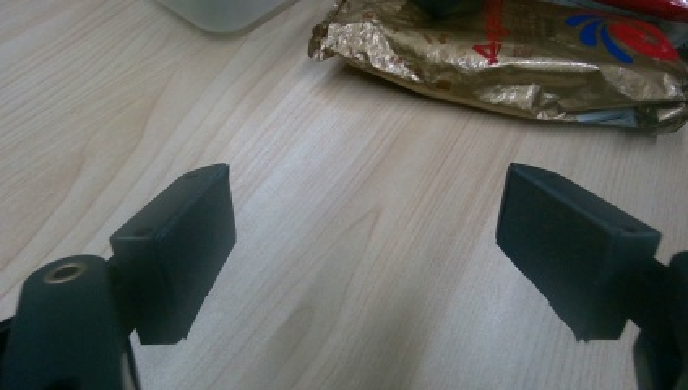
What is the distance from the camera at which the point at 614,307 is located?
71 mm

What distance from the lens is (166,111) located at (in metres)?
0.179

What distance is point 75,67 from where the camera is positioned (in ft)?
0.634

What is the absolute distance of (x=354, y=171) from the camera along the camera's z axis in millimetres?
163

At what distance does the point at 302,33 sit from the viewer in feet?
0.706

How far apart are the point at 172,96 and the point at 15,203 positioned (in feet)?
0.271

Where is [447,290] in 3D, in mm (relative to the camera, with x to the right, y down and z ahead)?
(40, 36, 136)

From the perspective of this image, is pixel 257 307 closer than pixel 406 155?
Yes

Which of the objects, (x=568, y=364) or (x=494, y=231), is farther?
(x=494, y=231)

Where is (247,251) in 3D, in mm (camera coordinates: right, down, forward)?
(-39, 22, 141)

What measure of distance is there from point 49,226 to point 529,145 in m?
0.219

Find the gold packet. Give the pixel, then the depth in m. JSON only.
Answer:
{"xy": [520, 65], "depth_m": 0.165}

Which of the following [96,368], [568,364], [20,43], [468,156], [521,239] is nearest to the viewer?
[96,368]

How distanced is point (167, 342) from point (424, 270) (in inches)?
3.74

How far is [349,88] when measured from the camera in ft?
0.628

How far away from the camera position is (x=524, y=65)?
16.5cm

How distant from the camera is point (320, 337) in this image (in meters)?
0.125

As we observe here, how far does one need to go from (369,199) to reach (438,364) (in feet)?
0.230
